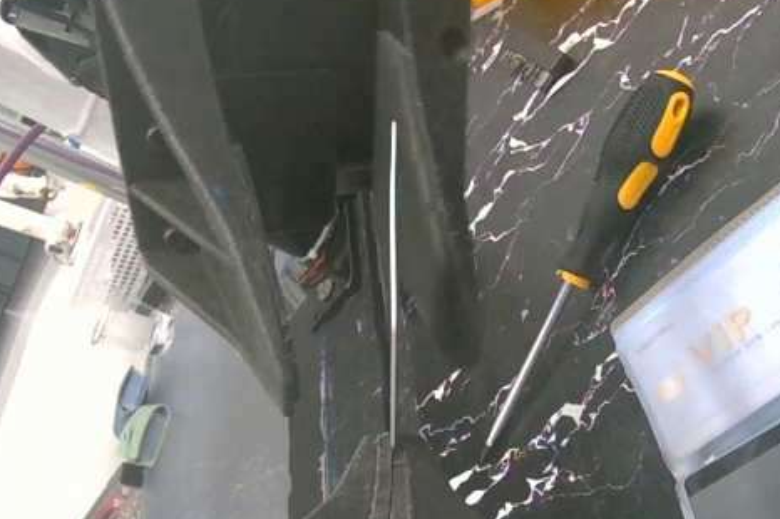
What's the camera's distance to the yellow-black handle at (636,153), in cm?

31.9 cm

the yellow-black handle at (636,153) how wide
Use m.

0.027 m

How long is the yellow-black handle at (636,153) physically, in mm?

102 mm

